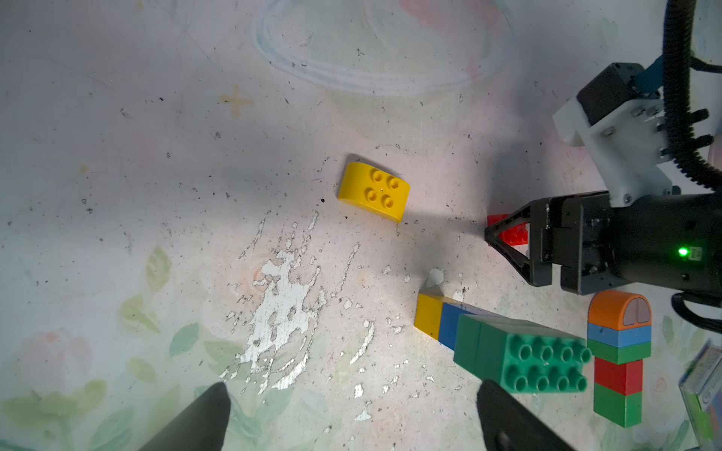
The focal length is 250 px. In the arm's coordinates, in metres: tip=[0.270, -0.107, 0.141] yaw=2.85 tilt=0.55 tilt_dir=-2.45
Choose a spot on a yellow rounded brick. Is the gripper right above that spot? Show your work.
Yellow rounded brick: at (373, 191)
Going straight down, the gripper lands at: (304, 301)
Error right in the picture ≈ 0.054 m
Error up in the picture ≈ 0.087 m
Picture right, in the arm's axes = (cos(yaw), sin(yaw)) = (cos(2.85), sin(2.85)) = (-0.958, 0.287)
Picture up, in the arm's axes = (-sin(yaw), cos(yaw)) = (-0.287, -0.958)
Move = error right × picture right + error up × picture up = 0.054 × (-0.958, 0.287) + 0.087 × (-0.287, -0.958) = (-0.077, -0.068) m
Goal = tip + move = (0.270, -0.107) + (-0.077, -0.068) = (0.193, -0.175) m
Distance to move = √((-0.077)² + (-0.068)²) = 0.103 m
Lined up (within 0.02 m)? 0.103 ≥ 0.02, so no
